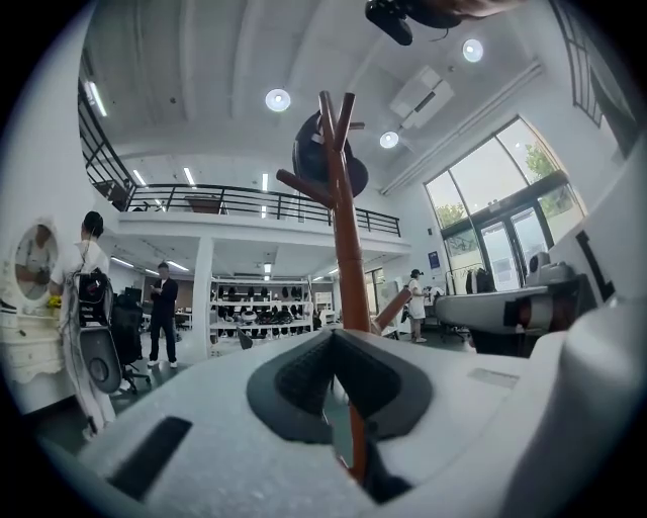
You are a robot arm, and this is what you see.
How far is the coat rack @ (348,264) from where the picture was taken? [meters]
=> ~0.18 m.
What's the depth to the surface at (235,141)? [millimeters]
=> ~3144 mm.
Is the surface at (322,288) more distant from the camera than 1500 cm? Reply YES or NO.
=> NO.
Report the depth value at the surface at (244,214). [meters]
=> ~3.26 m.
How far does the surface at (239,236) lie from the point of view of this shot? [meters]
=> ~2.74 m.
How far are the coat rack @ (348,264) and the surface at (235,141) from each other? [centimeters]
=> ~497 cm.
